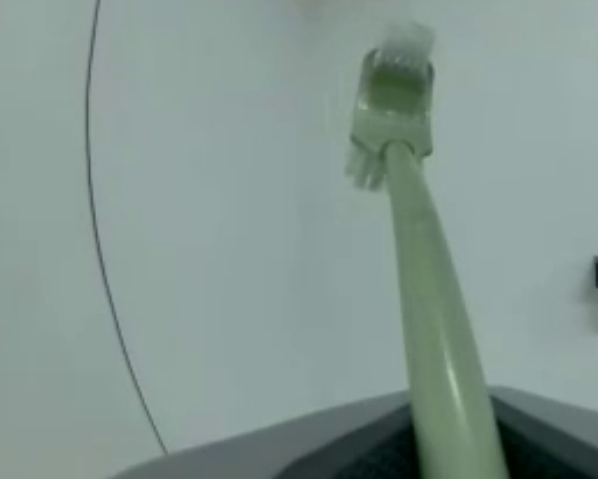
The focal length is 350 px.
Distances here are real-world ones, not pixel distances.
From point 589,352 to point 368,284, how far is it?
730 mm

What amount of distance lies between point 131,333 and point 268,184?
610mm

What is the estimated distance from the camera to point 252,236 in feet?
3.778

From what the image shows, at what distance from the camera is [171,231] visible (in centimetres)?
93.5

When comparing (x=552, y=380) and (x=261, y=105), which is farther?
(x=261, y=105)

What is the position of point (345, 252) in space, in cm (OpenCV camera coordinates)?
(15.8, 4.5, 123.6)

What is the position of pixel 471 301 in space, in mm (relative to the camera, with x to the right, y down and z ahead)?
(485, 190, 927)

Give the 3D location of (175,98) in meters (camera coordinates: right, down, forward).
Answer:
(-0.337, -0.354, 0.930)

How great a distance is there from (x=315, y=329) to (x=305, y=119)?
78.8 centimetres

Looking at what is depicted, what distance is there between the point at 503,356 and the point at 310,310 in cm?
71.8

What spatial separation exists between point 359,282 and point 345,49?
33.96 inches

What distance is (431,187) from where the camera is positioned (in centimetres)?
100.1

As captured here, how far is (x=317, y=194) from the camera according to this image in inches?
51.64

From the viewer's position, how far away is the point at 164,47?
885mm

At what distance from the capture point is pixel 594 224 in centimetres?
69.5

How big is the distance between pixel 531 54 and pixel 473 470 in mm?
1126

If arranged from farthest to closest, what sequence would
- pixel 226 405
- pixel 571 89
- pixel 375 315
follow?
pixel 375 315 → pixel 226 405 → pixel 571 89

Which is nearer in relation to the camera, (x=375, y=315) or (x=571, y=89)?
(x=571, y=89)

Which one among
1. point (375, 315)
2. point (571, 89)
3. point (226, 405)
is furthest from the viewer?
point (375, 315)

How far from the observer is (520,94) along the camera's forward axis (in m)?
0.818

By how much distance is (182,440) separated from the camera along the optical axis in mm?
885

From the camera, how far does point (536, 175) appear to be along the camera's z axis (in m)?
0.796
